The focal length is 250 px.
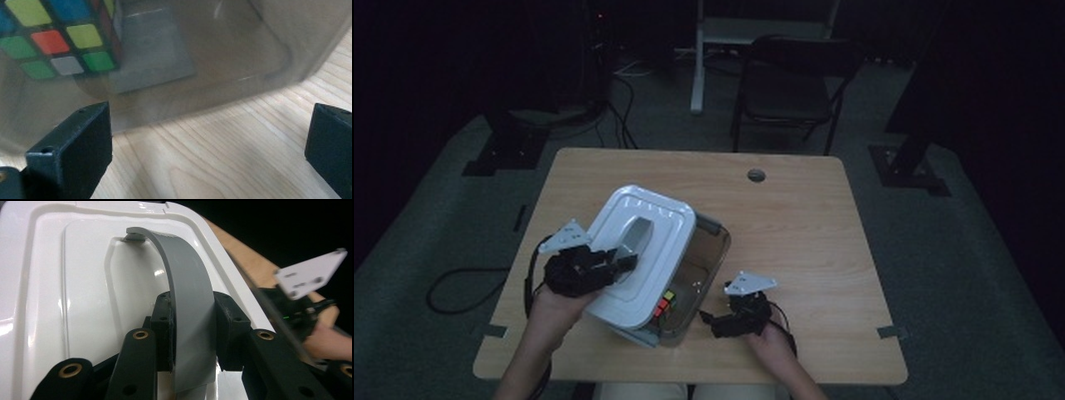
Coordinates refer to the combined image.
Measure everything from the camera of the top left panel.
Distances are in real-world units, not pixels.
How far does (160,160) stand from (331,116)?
7.7 cm

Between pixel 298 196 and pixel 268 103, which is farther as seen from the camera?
pixel 268 103

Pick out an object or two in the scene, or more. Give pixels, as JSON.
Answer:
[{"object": "smoky translucent plastic bin", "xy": [227, 32]}]

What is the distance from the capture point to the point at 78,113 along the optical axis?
0.09 m

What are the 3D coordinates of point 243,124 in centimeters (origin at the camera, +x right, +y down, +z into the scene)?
(3.6, 1.3, 12.9)

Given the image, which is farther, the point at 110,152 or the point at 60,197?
the point at 110,152

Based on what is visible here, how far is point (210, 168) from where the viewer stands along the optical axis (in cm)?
11.7

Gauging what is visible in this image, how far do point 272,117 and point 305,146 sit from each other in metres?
0.02

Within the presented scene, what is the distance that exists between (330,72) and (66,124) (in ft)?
0.47

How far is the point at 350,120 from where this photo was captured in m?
0.08

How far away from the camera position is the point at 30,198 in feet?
0.21

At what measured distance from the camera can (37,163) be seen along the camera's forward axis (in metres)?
0.06

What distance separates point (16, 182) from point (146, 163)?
0.07 metres

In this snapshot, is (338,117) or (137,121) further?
(137,121)

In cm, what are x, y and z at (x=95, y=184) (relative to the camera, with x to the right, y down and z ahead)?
(-2.7, 2.9, 8.3)

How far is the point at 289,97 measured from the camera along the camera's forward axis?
135 mm

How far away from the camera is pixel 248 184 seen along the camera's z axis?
11.0cm

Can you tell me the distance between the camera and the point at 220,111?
13.5 cm
